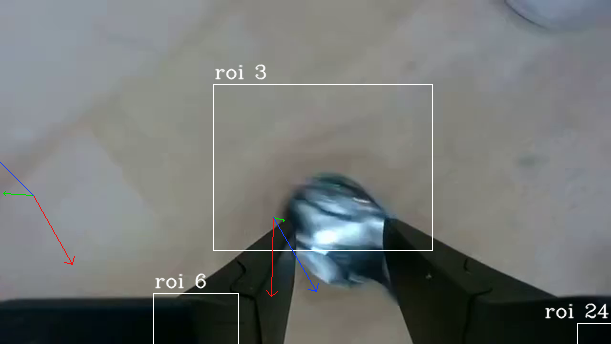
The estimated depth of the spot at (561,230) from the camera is 124mm.
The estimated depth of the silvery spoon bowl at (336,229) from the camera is 115mm.
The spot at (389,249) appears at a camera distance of 98mm.
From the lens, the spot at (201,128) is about 125mm away.
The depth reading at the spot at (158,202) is 127mm.
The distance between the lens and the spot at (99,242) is 128mm.
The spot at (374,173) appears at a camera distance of 125mm.
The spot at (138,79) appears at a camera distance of 124mm.
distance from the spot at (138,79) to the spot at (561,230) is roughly 182mm
